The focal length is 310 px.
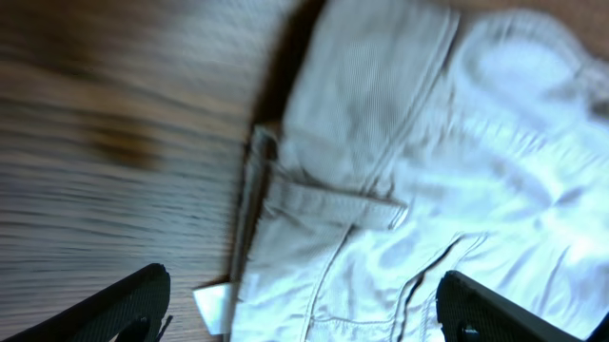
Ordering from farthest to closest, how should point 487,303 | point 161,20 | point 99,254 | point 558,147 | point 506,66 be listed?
point 558,147, point 506,66, point 99,254, point 161,20, point 487,303

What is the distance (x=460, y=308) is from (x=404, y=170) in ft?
0.286

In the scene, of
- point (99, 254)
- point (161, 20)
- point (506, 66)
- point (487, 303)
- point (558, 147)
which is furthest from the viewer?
point (558, 147)

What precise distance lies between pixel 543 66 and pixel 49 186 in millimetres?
230

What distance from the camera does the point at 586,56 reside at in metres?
0.177

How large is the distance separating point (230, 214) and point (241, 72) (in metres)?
0.060

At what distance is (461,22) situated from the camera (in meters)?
0.133

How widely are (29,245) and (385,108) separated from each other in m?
0.147

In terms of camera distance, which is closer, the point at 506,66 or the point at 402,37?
the point at 402,37

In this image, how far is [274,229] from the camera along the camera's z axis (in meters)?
0.145

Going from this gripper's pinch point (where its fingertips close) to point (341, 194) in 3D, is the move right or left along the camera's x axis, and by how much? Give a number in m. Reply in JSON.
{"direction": "right", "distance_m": 0.018}

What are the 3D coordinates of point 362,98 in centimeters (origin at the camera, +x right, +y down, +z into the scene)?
(2.4, -3.1, 13.2)

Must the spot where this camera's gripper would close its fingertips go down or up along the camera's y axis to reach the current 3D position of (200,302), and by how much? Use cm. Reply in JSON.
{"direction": "down", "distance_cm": 3.1}

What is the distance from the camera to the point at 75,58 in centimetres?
8.8

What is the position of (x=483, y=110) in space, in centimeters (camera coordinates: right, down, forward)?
(9.5, -3.3, 16.4)

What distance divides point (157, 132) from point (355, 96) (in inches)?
3.08

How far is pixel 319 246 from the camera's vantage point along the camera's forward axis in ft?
0.527

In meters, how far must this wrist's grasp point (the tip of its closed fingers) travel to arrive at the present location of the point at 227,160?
0.056

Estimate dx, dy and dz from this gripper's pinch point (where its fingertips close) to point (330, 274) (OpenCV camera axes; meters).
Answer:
(0.015, 0.024, 0.078)

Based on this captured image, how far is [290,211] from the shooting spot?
0.472 feet

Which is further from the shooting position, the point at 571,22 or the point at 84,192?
the point at 571,22

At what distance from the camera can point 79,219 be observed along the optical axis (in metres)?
0.111

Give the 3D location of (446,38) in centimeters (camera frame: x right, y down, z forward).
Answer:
(6.1, -5.8, 13.3)

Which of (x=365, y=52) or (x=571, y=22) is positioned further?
(x=571, y=22)

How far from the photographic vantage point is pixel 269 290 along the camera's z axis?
162 mm

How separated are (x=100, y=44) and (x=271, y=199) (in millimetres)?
82

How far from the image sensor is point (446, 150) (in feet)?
0.544
